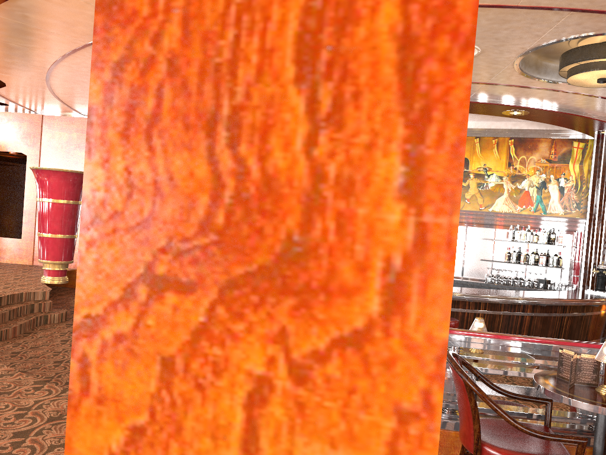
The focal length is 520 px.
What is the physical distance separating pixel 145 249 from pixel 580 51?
553cm

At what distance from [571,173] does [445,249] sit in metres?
9.60

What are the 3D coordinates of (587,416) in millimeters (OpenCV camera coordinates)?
(1585, 1013, 2924)

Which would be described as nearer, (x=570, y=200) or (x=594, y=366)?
(x=594, y=366)

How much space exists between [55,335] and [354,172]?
759cm

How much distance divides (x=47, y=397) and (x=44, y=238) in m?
1.22

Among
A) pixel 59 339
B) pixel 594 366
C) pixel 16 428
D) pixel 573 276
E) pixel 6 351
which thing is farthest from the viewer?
pixel 573 276

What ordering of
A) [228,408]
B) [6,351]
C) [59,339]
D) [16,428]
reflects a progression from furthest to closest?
1. [59,339]
2. [6,351]
3. [16,428]
4. [228,408]

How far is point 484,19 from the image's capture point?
4.36 meters

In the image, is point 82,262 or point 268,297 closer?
point 268,297

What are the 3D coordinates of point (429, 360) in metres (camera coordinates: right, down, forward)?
(0.10, 0.10, 0.43)

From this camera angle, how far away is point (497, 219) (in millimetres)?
9249

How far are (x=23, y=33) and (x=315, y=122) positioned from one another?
6.48 metres

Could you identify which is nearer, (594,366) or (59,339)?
(594,366)

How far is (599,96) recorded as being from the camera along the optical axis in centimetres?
637

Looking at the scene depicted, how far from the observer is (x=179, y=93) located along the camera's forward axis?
0.47 m

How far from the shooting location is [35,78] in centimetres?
789

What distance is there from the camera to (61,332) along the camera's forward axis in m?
7.23

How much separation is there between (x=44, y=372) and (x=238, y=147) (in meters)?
5.93

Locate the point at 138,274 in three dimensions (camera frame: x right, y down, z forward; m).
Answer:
(-0.15, 0.04, 0.48)

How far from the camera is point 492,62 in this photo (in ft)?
17.9

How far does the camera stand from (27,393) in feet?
12.6

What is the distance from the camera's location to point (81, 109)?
10.2m
